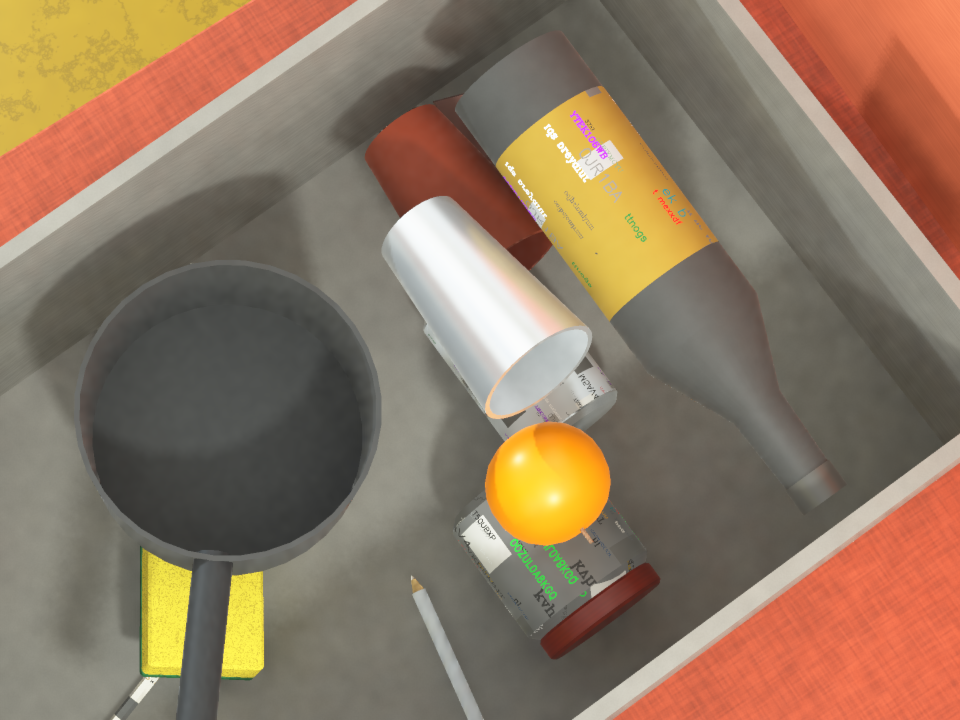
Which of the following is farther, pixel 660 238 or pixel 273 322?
pixel 273 322

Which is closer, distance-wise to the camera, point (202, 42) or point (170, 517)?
point (170, 517)

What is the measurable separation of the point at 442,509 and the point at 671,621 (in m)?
0.158

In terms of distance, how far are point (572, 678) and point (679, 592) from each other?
85 mm

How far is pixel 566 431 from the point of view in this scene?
1.367 meters

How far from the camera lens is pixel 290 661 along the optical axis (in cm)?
148.9

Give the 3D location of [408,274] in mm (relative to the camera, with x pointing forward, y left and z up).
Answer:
(1348, 40, 48)

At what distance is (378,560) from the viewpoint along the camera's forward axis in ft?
4.923

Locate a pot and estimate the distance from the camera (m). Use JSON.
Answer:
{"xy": [226, 432], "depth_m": 1.424}

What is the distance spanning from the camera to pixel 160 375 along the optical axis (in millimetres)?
1426

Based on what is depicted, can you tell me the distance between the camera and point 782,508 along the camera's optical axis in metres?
1.504

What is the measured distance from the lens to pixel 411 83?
1.508 m

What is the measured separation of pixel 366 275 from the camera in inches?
60.46

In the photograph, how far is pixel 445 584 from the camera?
1.497 metres

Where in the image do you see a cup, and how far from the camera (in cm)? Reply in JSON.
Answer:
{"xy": [484, 307], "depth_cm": 131.6}

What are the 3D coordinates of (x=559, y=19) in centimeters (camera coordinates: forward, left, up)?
(156.7, -5.2, 22.2)

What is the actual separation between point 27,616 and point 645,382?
41.3cm

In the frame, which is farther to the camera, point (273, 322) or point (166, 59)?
point (166, 59)

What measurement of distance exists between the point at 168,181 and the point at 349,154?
0.205 m
